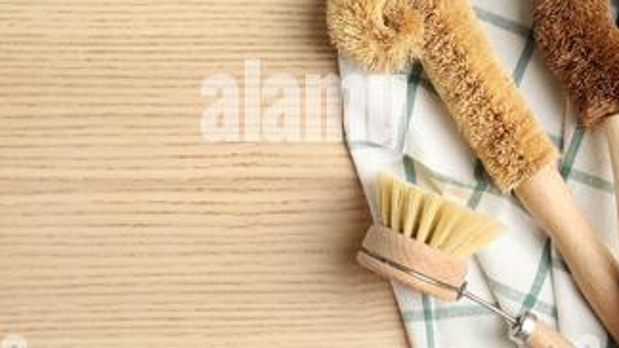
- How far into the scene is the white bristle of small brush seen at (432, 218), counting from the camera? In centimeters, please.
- 69.9 centimeters
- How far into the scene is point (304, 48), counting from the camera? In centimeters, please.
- 73.8 centimeters
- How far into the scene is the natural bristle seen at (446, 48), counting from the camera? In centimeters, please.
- 71.1 centimeters
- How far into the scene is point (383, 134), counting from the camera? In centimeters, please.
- 73.3 centimeters
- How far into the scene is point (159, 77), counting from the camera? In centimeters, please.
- 73.2 centimeters
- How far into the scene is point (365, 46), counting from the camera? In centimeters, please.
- 71.4 centimeters
